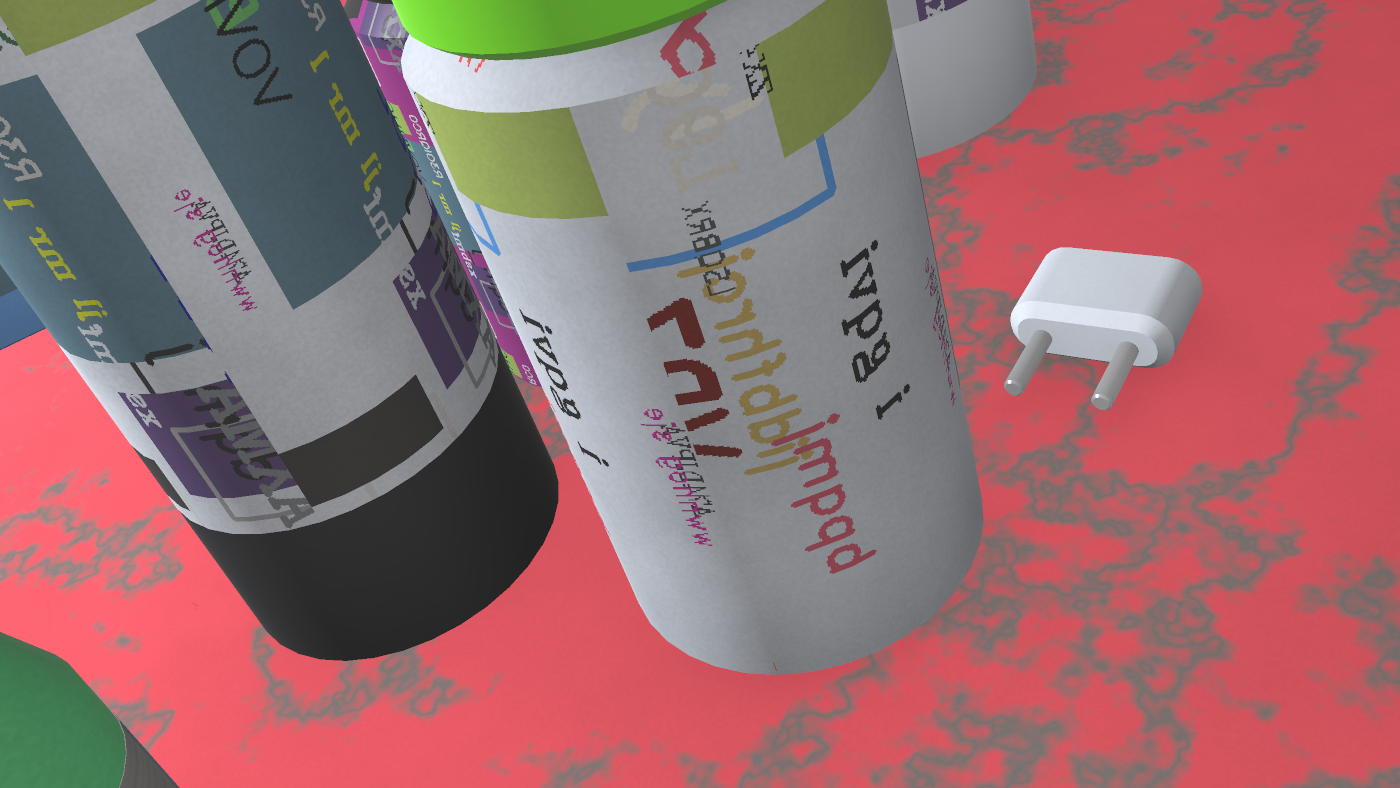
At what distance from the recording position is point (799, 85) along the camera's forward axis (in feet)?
0.583

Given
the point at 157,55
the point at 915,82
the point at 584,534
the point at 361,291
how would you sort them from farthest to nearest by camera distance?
the point at 915,82 → the point at 584,534 → the point at 361,291 → the point at 157,55

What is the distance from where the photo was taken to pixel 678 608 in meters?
0.243

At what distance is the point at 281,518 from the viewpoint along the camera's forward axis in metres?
0.258

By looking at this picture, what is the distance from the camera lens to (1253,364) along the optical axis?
0.281 metres

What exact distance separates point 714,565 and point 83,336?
11.8 centimetres

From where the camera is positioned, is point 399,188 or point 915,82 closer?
point 399,188

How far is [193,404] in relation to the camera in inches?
9.45

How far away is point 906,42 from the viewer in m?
0.357

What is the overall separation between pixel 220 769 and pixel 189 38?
148 millimetres

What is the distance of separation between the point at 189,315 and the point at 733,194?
0.341 ft

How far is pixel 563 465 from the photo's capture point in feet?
1.039

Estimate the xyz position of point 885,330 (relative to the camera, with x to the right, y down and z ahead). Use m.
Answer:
(0.029, -0.010, 0.208)

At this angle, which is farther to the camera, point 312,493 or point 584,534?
point 584,534

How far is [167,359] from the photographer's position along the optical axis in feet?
0.766

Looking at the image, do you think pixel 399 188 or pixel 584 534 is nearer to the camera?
pixel 399 188

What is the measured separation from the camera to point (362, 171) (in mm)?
238

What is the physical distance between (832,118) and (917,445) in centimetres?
6.4

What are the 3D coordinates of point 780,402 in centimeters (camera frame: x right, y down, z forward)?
(1.2, 0.1, 20.4)

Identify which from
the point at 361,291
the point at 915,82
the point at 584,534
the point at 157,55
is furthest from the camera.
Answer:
the point at 915,82

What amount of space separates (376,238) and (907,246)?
0.322ft

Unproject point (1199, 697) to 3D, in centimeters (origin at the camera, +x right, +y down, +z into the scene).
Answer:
(8.4, 5.1, 22.5)

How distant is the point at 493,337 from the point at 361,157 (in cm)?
6.1
